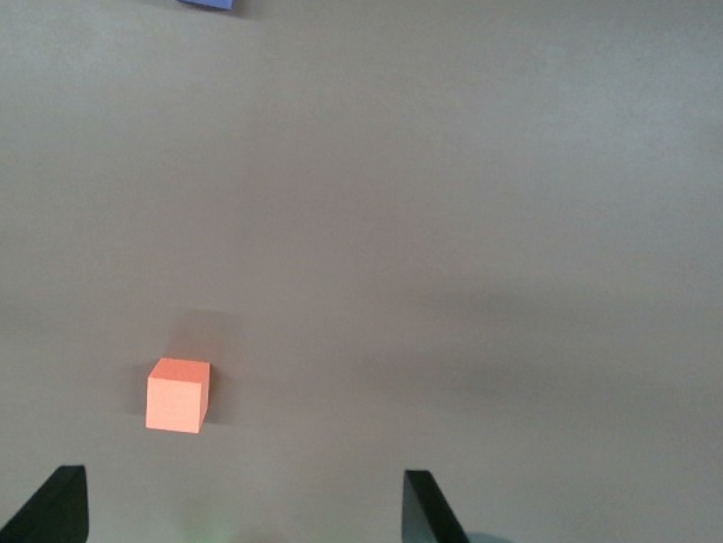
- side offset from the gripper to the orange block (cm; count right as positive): -10.3
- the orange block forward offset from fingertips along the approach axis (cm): 42.0
